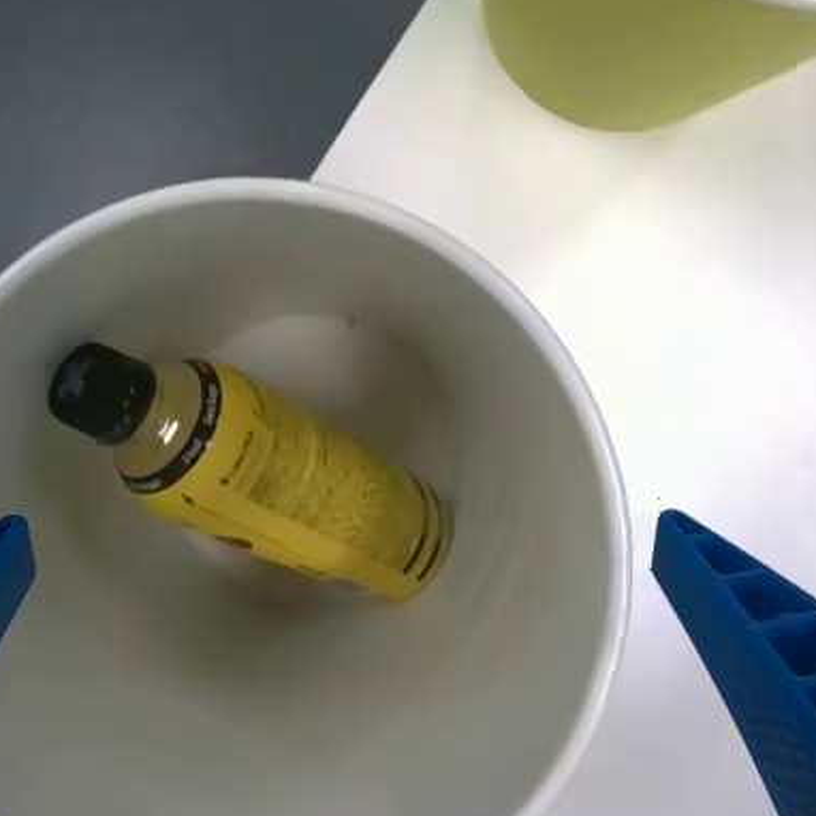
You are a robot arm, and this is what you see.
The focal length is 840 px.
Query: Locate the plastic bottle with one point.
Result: x=257, y=466
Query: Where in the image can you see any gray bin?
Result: x=244, y=808
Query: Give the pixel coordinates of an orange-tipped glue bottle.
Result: Not in the image
